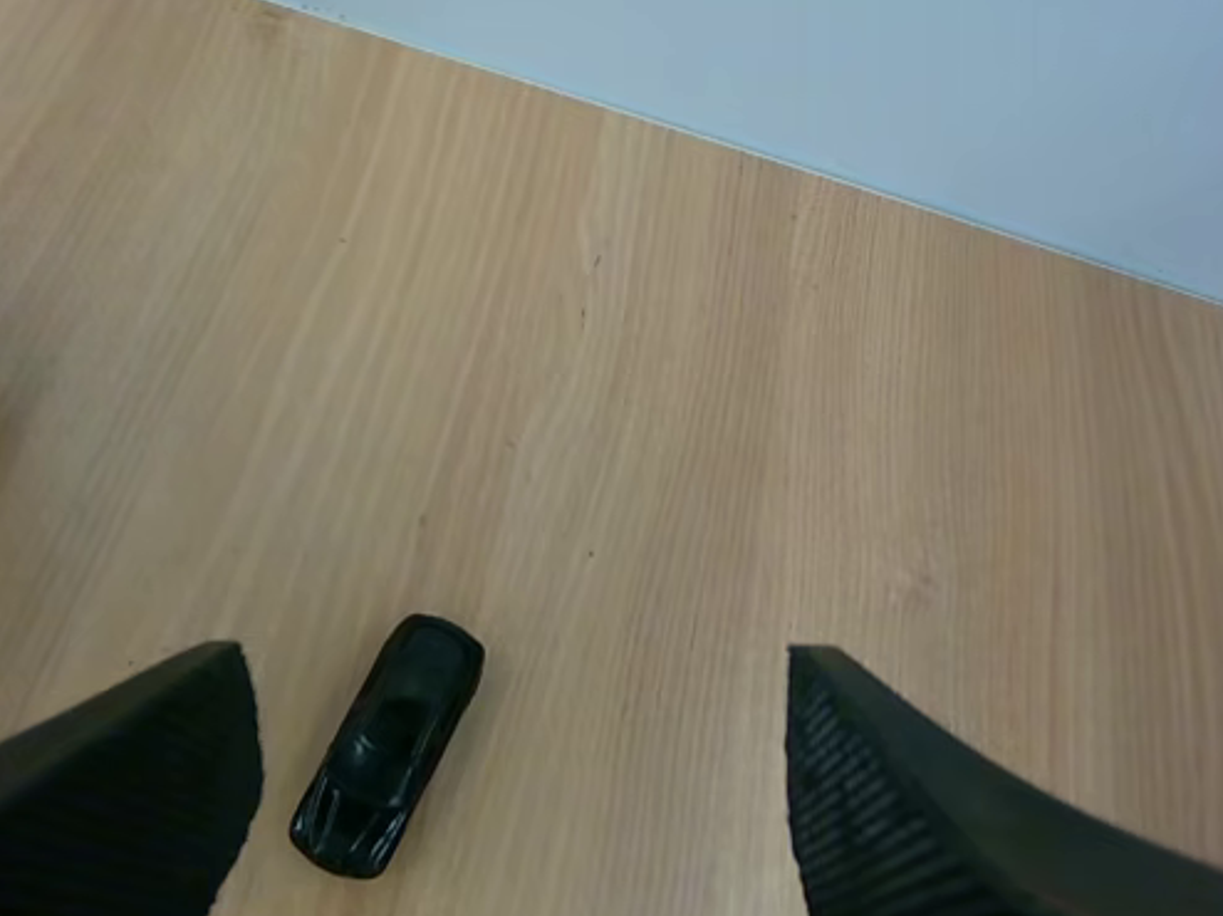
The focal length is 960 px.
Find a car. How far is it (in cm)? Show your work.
Location: (389, 741)
Endpoints: (326, 870), (450, 622)
Size in the image = √((450 - 326)² + (870 - 622)²) = 277 px
Real size ≈ 6.8 cm
Distance = focal length · real size / size in the image = 960 · 6.8 / 277 = 23.6 cm
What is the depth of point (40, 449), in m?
0.274
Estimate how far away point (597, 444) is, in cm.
31.8
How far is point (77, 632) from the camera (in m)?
0.256
